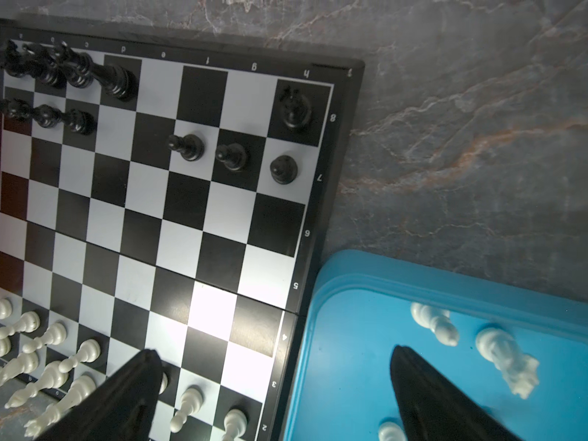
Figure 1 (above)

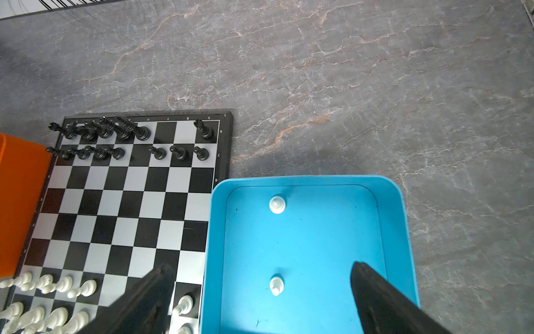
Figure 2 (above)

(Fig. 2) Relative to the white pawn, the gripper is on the right.
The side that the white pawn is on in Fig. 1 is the right.
